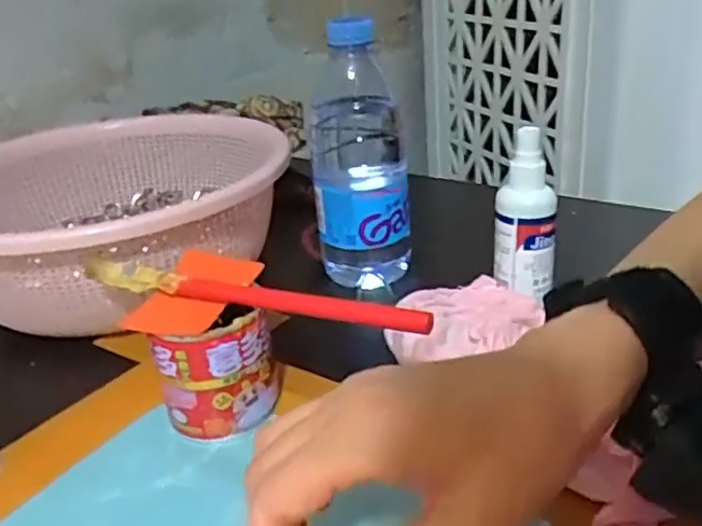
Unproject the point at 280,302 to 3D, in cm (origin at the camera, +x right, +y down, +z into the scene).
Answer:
(-3.6, 2.0, 34.9)

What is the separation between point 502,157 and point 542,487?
0.756 m

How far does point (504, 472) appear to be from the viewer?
218 millimetres

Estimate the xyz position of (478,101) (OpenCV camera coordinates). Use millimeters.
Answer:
(185, -234, 964)

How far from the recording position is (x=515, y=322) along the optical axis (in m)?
0.382

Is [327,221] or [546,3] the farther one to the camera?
[546,3]

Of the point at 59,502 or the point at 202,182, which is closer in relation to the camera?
the point at 59,502

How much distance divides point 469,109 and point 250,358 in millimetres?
712

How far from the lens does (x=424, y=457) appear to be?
0.220 meters

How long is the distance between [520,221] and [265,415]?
0.197 meters

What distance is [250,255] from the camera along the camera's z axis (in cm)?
53.1

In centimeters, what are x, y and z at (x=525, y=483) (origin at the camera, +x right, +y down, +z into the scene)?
(5.6, 7.1, 21.7)

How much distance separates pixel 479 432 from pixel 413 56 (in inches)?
41.98

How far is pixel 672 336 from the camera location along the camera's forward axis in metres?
0.274

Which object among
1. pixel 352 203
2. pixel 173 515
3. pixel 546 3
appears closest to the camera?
pixel 173 515

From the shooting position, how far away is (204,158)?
651mm

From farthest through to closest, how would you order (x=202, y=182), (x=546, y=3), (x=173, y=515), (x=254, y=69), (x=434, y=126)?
(x=434, y=126) → (x=254, y=69) → (x=546, y=3) → (x=202, y=182) → (x=173, y=515)

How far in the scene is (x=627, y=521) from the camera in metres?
0.295

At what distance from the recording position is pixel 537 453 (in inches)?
8.69

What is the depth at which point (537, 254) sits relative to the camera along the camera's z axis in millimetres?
435

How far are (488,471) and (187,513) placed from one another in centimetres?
17.5

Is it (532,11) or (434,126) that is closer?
(532,11)

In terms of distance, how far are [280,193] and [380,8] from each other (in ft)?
1.835
